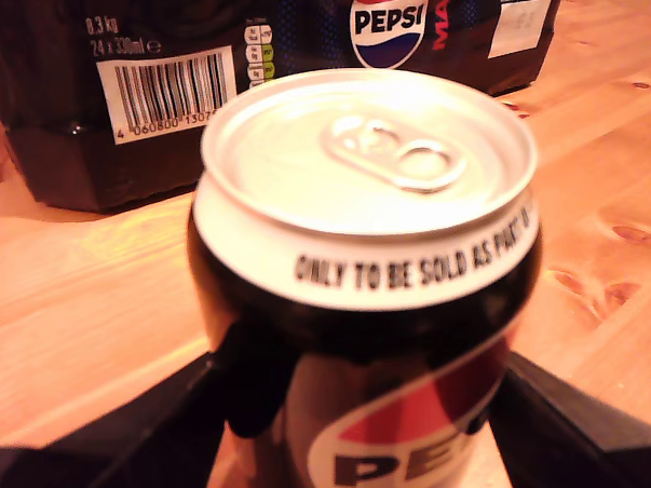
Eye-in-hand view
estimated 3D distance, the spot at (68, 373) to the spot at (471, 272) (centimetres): 15.7
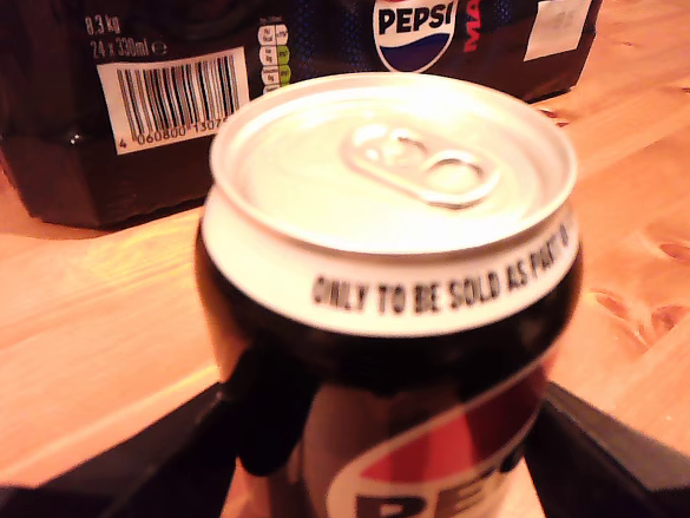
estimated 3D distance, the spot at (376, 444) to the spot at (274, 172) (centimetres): 4.1
